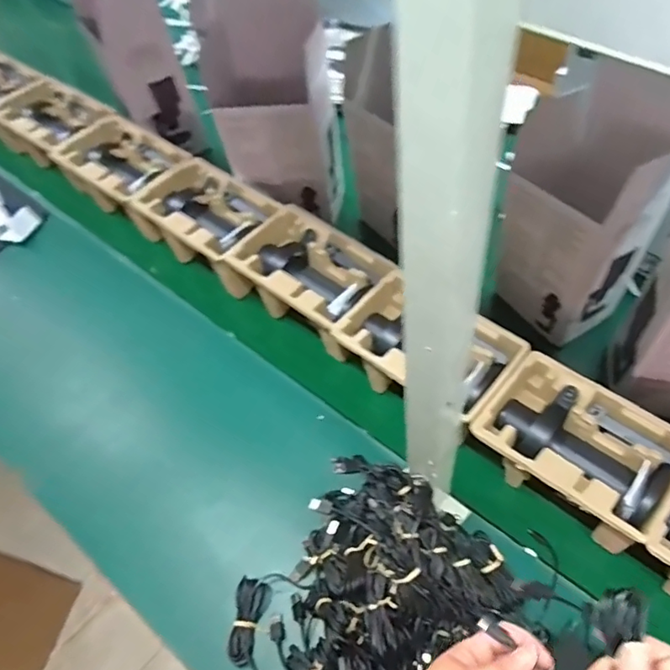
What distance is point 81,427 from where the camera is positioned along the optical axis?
77.4cm

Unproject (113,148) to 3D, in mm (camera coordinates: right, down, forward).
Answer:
(-386, -325, 1033)

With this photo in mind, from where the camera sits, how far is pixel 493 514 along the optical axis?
0.68 metres

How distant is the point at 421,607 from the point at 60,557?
169.5cm

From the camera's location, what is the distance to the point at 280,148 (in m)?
0.88

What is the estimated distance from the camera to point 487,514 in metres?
0.69

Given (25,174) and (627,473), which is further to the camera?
(25,174)

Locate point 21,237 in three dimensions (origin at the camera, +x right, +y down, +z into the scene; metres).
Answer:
(-0.560, -0.170, 1.055)

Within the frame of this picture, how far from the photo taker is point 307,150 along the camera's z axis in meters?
0.88

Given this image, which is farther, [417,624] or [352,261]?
[352,261]

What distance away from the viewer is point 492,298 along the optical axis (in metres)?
0.85

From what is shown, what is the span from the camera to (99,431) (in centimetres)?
76.7

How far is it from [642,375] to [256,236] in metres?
0.58

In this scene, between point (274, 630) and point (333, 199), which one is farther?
point (333, 199)

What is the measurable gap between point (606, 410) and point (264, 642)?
480 mm

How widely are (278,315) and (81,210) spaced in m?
0.51

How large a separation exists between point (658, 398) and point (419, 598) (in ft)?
1.37

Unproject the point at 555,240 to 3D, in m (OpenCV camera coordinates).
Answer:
(0.282, -0.120, 0.667)

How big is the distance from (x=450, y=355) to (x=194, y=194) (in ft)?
2.26

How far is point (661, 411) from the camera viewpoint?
67.8 centimetres

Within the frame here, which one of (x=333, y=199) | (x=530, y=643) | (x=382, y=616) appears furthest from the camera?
(x=333, y=199)

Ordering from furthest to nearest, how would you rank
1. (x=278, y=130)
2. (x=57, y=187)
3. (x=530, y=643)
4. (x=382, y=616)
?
(x=57, y=187) → (x=278, y=130) → (x=382, y=616) → (x=530, y=643)

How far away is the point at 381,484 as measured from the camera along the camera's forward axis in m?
0.61
